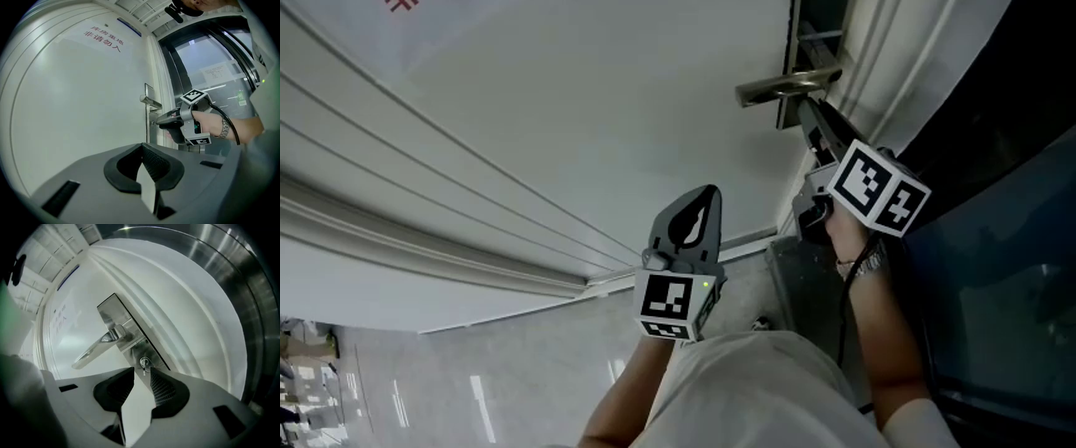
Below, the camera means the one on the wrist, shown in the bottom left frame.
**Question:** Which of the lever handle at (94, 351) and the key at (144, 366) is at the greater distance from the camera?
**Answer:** The more distant is the key.

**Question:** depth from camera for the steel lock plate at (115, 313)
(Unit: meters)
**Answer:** Close to 0.158 m.

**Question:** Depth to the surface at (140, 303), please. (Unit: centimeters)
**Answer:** 12.7 cm from the camera.

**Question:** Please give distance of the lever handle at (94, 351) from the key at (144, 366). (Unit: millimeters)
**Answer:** It comes to 104 mm.

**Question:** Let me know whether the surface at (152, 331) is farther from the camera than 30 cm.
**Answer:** Nope.

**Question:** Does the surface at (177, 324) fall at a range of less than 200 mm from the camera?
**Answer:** Yep.

